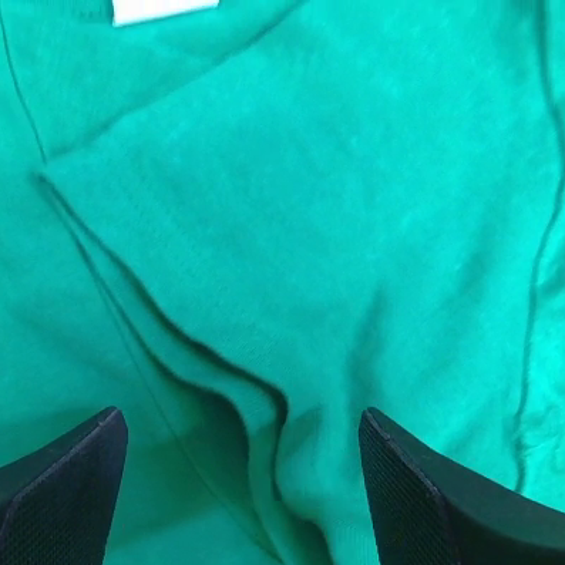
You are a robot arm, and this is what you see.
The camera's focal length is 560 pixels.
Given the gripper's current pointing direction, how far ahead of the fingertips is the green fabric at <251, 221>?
roughly 55 mm
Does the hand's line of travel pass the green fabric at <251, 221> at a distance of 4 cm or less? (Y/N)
Y
